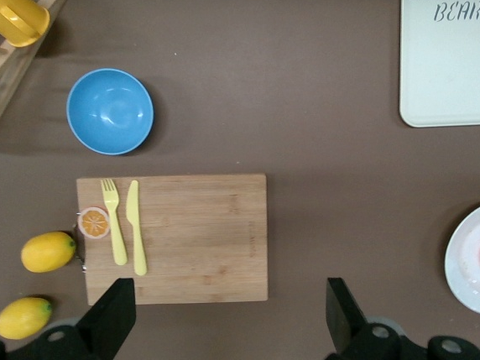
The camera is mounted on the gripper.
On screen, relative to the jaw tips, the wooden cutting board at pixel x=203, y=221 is higher.
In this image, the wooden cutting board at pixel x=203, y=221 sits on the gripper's left.
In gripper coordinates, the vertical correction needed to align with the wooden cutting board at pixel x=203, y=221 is 7.9 centimetres down.
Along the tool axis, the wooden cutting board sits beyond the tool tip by 40.4 centimetres.
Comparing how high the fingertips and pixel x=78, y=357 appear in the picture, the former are higher.
